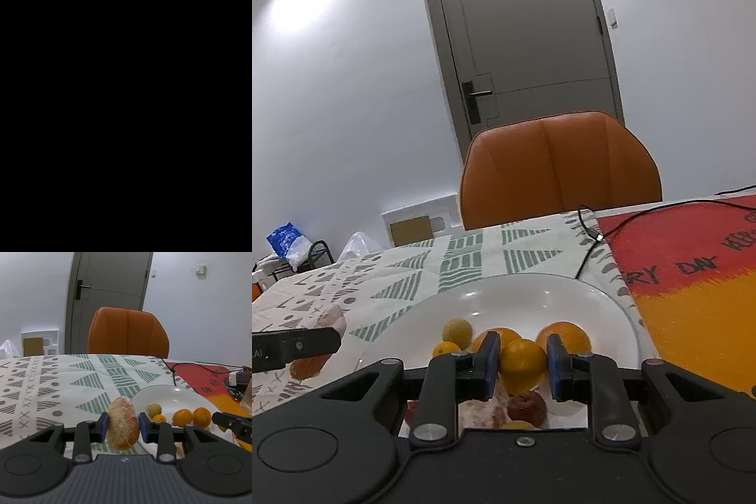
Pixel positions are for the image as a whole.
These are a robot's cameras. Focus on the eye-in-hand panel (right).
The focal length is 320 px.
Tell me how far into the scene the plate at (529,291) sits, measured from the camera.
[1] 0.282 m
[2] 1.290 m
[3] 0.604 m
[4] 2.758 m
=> 1
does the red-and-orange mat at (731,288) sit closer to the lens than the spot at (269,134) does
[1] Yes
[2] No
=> 1
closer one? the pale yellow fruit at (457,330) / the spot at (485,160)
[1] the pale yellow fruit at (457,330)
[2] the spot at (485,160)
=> 1
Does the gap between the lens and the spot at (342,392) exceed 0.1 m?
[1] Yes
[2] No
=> 2
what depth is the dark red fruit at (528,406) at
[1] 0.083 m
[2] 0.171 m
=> 2
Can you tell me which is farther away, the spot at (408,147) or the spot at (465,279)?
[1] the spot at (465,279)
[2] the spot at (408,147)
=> 2
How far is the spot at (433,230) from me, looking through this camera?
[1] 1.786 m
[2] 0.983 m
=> 1
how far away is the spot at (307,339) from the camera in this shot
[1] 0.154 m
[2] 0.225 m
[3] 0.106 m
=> 1
